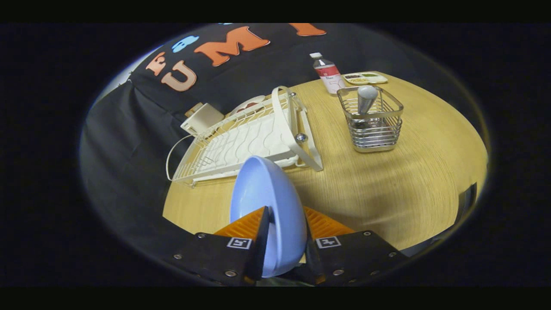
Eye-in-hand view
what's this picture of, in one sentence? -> it's a fisheye view of a gripper holding a blue dish at a wooden table with a dish rack, a wire basket and a bottle on it.
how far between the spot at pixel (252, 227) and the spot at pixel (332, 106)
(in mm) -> 344 millimeters
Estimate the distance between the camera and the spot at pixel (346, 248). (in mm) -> 62 millimeters
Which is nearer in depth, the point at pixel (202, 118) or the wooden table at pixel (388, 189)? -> The wooden table
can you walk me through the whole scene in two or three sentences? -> a gripper with orange and black fingers is holding a light blue bowl-like dish over a light wooden table. on the table there's a white dish rack, a wire basket with a metallic item in it, and a bottle with a red label. behind it all is a black cloth with big colourful letters on it.
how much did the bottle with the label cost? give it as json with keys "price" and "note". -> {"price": null, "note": "can't tell the price from the photo"}
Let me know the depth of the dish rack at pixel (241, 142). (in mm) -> 414 millimeters
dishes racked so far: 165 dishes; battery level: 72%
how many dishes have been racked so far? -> 165 dishes have been racked so far.
